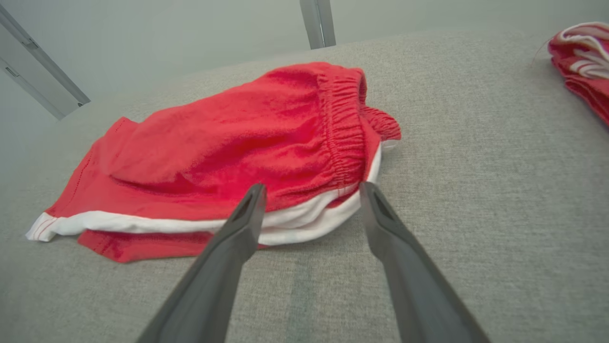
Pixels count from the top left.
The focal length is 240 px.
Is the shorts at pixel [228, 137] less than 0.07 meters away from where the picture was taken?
No.
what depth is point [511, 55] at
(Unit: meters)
It's about 0.209 meters away.
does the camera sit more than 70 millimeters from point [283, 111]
Yes.
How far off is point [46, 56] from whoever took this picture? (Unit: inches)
29.8 inches from the camera.
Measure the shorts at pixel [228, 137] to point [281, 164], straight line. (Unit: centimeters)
About 3.6 centimeters apart.
